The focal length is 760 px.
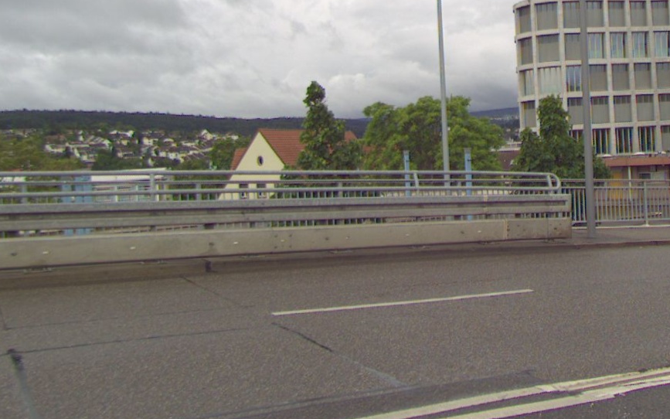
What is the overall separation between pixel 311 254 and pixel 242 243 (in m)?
0.98

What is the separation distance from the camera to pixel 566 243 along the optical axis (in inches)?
500

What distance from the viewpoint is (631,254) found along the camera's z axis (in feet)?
36.2

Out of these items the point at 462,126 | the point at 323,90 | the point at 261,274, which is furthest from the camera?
the point at 462,126

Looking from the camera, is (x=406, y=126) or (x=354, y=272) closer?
(x=354, y=272)

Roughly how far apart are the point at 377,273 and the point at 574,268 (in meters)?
3.24

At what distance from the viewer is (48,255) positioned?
32.9ft

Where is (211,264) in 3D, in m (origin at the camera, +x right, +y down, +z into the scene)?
(-1.60, 0.68, 10.57)

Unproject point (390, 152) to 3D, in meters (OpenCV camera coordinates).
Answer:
(4.51, -4.31, 60.19)

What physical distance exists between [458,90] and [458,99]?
107 inches

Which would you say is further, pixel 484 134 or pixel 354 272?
pixel 484 134

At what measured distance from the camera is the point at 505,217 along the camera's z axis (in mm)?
12617

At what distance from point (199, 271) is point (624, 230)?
8.07 m

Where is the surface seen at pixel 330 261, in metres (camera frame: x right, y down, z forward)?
(-0.03, 0.70, 10.95)

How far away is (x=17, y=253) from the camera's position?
9.85 m

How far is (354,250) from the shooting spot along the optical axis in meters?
11.4

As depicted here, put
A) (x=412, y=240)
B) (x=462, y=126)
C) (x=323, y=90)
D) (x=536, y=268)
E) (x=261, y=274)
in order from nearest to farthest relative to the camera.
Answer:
(x=536, y=268) → (x=261, y=274) → (x=412, y=240) → (x=323, y=90) → (x=462, y=126)

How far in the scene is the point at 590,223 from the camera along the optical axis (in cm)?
1376

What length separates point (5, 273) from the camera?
31.8 ft

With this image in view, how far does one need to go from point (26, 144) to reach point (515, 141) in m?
51.1

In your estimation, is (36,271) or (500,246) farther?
(500,246)

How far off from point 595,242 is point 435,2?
20.6ft

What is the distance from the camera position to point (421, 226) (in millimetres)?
11986
